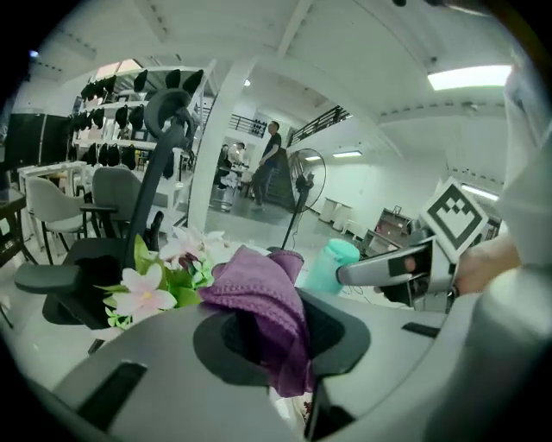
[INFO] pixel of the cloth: (264, 297)
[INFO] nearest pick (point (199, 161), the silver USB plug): can't see any silver USB plug
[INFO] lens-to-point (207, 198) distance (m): 1.7
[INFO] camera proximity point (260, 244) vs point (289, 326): point (289, 326)
